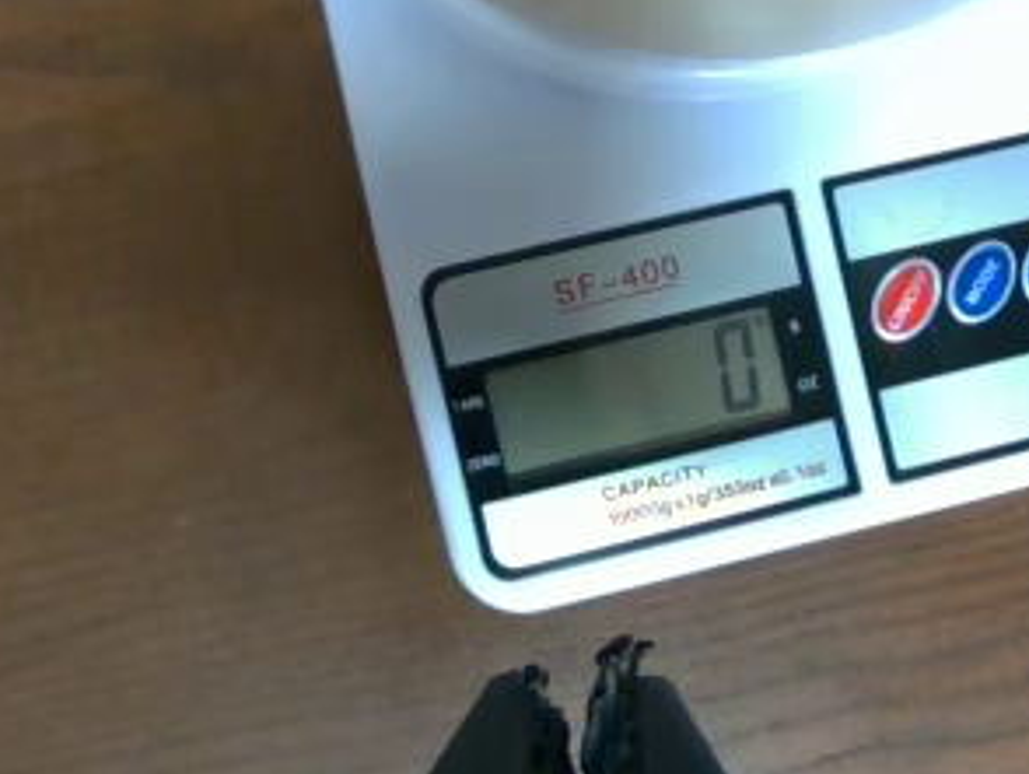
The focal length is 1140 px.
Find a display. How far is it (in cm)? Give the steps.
Location: (659, 390)
Endpoints: (498, 427), (778, 361)
Span in the image = √((778 - 498)² + (427 - 361)²) = 288 px
True span ≈ 5.0 cm
Distance = focal length · true span / span in the image = 1140 · 5.0 / 288 = 19.8 cm
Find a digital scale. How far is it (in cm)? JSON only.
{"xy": [813, 295], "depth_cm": 20.2}
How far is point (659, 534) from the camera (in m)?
0.20
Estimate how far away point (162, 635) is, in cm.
20.8
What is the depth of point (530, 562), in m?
0.20
